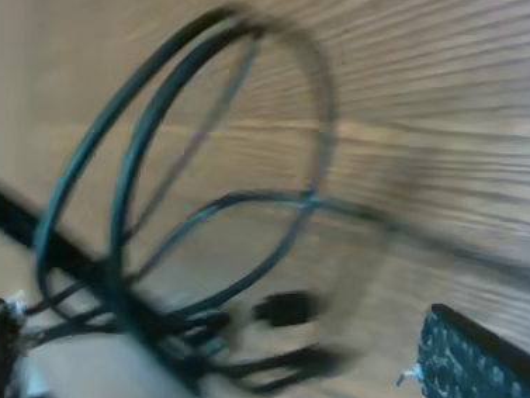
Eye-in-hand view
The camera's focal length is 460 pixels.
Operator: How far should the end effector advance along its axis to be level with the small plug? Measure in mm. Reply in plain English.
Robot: Something like 188 mm.
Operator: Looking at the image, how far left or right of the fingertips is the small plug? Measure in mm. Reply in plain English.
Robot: About 44 mm right, I think.
